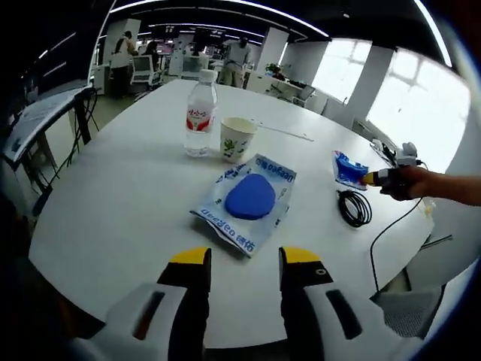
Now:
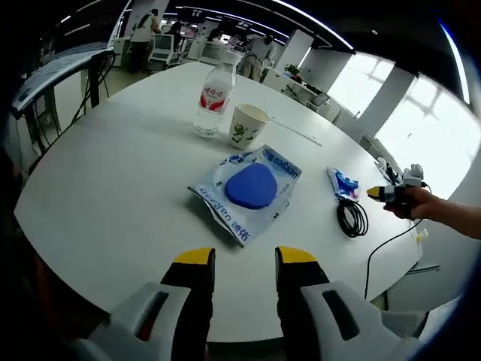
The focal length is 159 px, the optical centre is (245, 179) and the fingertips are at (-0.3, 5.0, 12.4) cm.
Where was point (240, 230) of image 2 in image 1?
[245, 242]
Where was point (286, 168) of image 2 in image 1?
[281, 172]
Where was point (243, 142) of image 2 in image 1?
[235, 155]
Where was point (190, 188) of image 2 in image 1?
[192, 211]
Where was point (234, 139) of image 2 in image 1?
[226, 154]
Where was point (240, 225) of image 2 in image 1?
[244, 237]
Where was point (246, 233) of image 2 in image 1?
[251, 244]
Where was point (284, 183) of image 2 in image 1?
[281, 188]
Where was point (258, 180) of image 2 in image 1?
[255, 190]
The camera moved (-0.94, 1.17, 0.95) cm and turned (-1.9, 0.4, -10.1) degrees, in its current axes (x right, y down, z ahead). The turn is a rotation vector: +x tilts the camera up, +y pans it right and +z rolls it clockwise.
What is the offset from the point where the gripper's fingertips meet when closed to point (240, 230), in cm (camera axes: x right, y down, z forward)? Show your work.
In image 1: (245, 242)
Lens distortion: small
Corrected for the turn = (245, 242) rotated by (1.9, -0.4, 10.1) degrees = (233, 235)
Disparity in x = 233 - 240 = -7 px, too small to triangulate
Depth ≈ 19.5 cm
Right of the camera ≈ -0.6 cm
Down from the camera ≈ 6.5 cm
Offset = (right, down, depth) - fingertips = (-0.6, 6.5, 19.5) - (-0.3, 5.0, 12.4) = (-0.3, 1.5, 7.1) cm
Is that point where the fingertips would close? no
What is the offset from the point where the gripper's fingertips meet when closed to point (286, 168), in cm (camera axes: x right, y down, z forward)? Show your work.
In image 1: (281, 172)
Lens distortion: small
Corrected for the turn = (281, 172) rotated by (1.9, -0.4, 10.1) degrees = (281, 173)
Disparity in x = 281 - 286 = -5 px, too small to triangulate
Depth ≈ 31.7 cm
Right of the camera ≈ 8.4 cm
Down from the camera ≈ -2.3 cm
Offset = (right, down, depth) - fingertips = (8.4, -2.3, 31.7) - (-0.3, 5.0, 12.4) = (8.7, -7.3, 19.3) cm
Is that point where the fingertips would close? no
